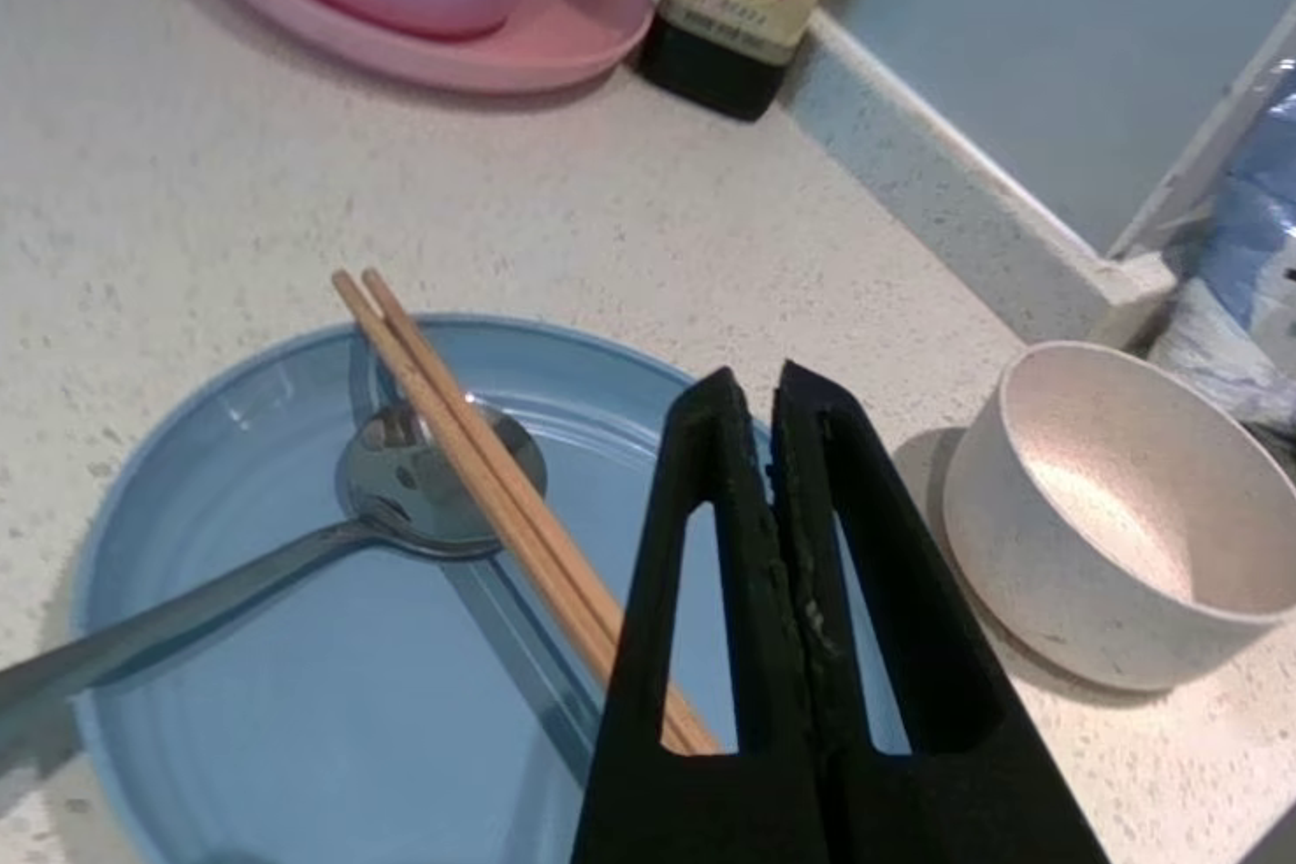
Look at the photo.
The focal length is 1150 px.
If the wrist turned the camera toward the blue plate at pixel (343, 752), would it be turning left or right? Left.
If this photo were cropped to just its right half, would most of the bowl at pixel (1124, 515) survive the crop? Yes.
